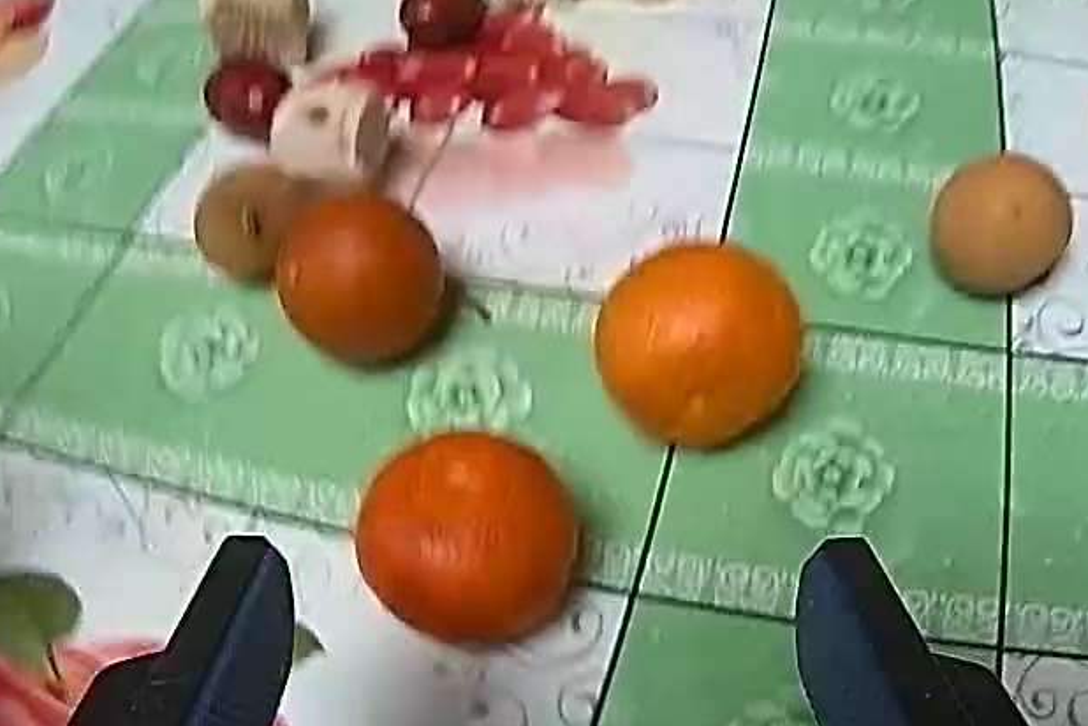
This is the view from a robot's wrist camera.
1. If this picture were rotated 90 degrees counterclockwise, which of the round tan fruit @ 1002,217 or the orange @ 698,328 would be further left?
the round tan fruit
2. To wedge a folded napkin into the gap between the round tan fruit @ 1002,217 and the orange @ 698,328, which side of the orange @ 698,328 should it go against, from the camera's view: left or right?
right
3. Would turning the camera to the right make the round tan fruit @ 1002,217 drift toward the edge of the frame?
no
